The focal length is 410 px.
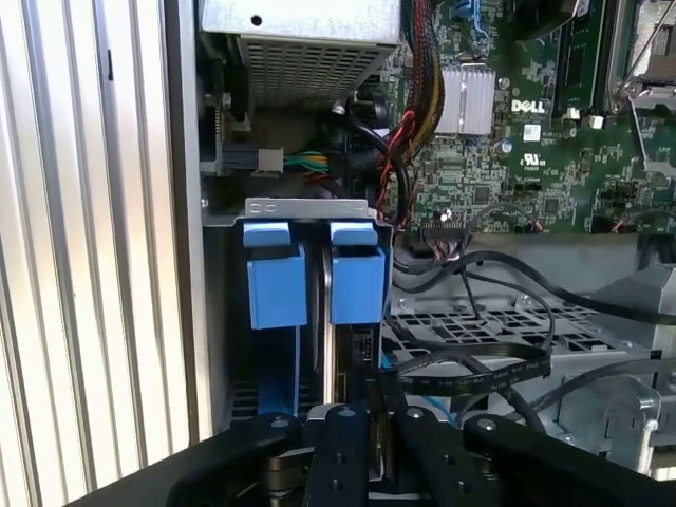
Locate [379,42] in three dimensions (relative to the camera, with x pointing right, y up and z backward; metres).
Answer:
(0.013, 0.069, -0.132)

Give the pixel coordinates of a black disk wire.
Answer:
[465, 368]

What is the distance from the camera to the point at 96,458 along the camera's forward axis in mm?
321

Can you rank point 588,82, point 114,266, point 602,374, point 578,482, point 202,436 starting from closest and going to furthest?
point 578,482, point 202,436, point 602,374, point 588,82, point 114,266

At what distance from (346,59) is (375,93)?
0.101m

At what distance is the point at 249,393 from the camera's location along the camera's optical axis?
24.1 cm

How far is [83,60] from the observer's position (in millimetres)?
269

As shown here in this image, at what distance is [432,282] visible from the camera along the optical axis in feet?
1.041

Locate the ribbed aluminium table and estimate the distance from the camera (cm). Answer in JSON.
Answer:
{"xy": [86, 265], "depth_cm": 29.2}

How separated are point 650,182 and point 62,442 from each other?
1.632 ft

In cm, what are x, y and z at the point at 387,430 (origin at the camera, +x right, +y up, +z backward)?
(1.2, -4.5, -10.5)

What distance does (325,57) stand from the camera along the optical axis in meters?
0.146

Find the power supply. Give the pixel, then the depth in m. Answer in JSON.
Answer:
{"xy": [301, 54], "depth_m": 0.142}

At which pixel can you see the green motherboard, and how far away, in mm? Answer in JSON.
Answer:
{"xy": [507, 138], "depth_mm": 293}

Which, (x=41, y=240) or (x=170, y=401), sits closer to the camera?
(x=41, y=240)

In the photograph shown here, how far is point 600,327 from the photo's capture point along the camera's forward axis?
0.285 m

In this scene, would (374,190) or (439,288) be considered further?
(439,288)

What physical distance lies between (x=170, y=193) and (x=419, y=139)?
0.180 metres

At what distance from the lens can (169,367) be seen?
1.042ft

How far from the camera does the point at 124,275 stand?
29.9 cm

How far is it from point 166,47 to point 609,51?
1.023ft
